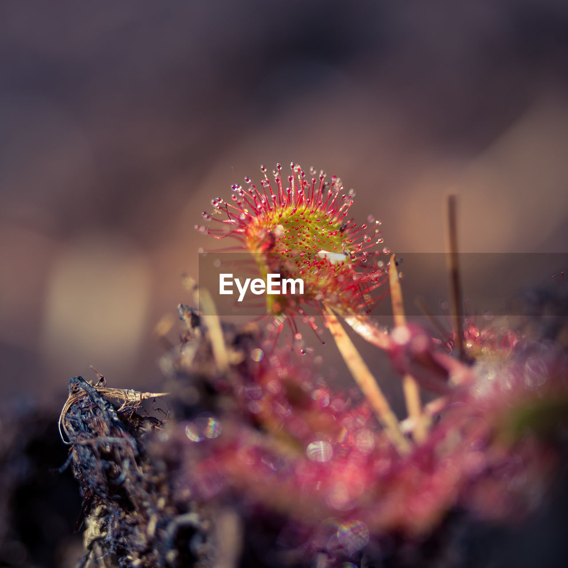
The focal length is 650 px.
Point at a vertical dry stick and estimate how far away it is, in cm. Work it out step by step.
Position in the image: (407, 379)
Endpoints: (392, 256), (419, 442)
Size in the image = sqrt((419 - 392)^2 + (442 - 256)^2) = 188 px
True size ≈ 1.5 cm
Distance from the camera = focal length * true size / size in the image = 650 * 1.5 / 188 = 5.2 cm
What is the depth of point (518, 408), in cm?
4.3
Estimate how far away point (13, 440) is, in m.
0.062
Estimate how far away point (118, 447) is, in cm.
5.3
